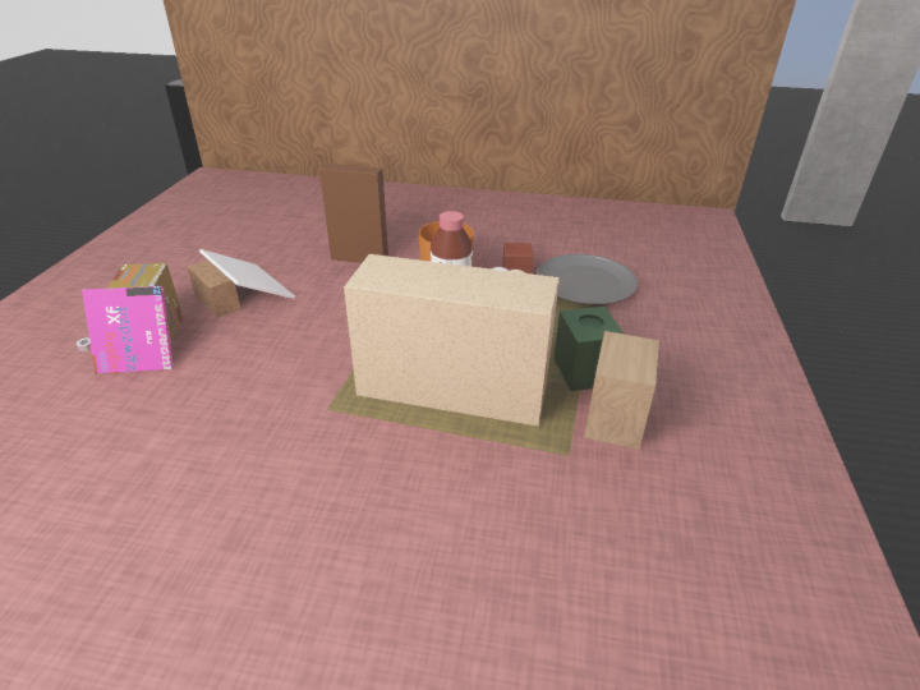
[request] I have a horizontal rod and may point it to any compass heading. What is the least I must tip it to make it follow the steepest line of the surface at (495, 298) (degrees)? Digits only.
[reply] 0
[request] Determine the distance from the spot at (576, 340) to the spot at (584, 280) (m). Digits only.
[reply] 0.253
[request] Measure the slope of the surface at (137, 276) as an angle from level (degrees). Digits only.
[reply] 0
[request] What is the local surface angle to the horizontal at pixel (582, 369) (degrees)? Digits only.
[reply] 90
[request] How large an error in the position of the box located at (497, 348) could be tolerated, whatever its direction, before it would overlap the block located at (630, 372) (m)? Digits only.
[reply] 0.048
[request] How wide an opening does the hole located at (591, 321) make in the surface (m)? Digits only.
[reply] 0.027
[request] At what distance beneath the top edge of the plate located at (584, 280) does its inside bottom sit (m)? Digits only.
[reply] 0.008
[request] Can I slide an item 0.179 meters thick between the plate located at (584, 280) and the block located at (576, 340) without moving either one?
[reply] no
